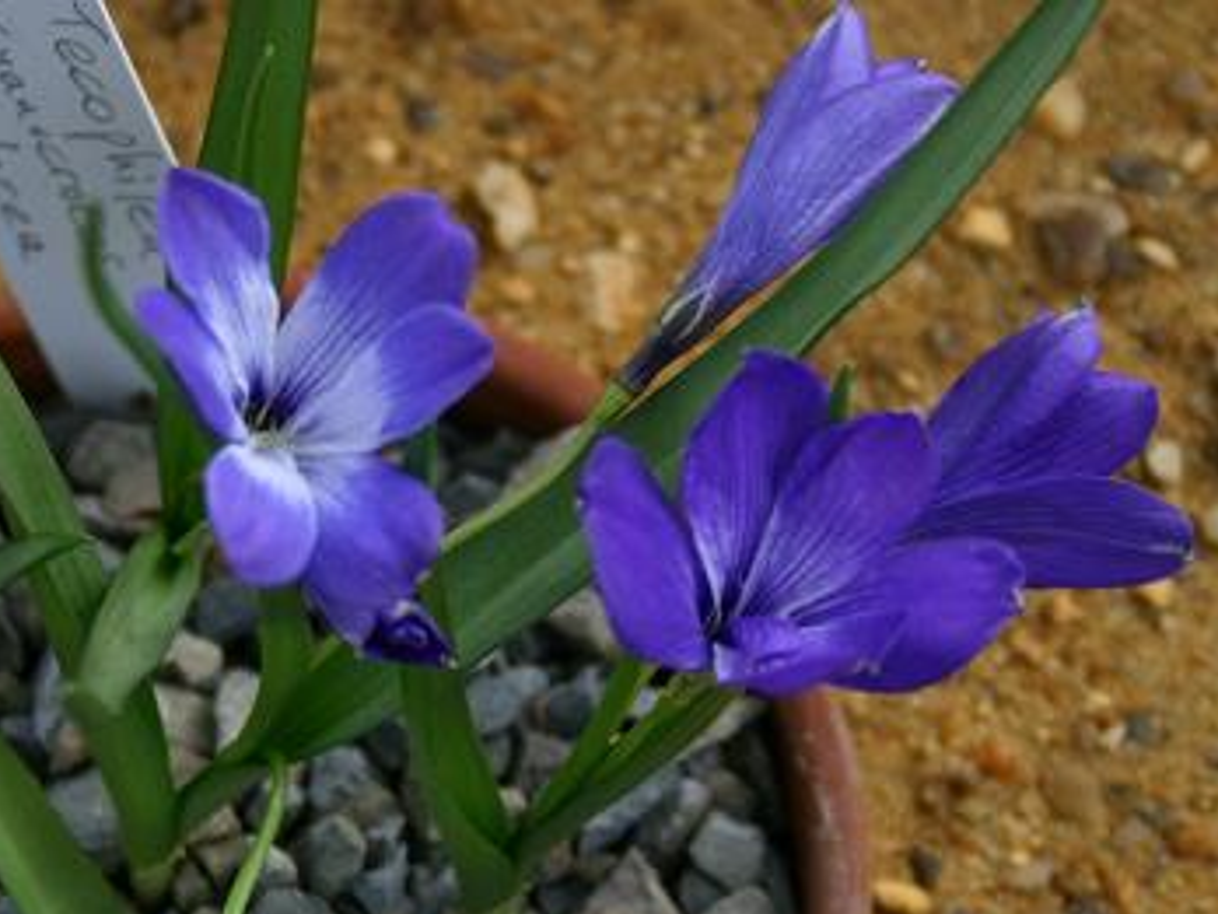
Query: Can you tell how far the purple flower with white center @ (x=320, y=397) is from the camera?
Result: 42.3 centimetres
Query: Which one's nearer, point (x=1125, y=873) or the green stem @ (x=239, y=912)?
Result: the green stem @ (x=239, y=912)
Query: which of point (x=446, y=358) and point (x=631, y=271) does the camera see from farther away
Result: point (x=631, y=271)
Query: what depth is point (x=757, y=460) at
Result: 41.7 centimetres
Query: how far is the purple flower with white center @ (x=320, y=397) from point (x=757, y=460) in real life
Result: 4.4 centimetres
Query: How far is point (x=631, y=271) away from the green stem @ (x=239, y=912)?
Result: 17.7 centimetres
